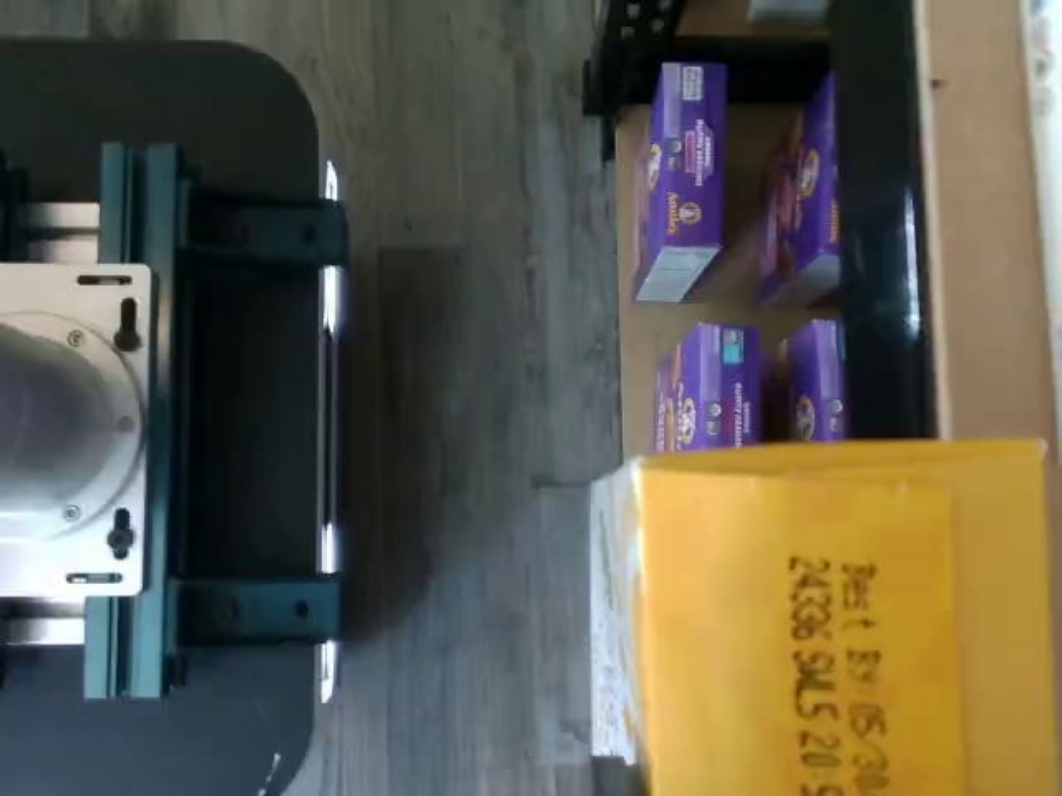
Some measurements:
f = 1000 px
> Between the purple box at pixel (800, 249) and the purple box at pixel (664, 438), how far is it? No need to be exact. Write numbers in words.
Nineteen centimetres.
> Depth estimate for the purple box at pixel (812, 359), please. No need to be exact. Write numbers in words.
Seventy-five centimetres.
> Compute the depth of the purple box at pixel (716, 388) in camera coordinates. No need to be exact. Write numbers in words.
Seventy-three centimetres.
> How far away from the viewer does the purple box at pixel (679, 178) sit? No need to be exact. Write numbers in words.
Seventy-four centimetres.
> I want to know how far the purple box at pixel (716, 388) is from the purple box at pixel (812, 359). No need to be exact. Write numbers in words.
Eight centimetres.
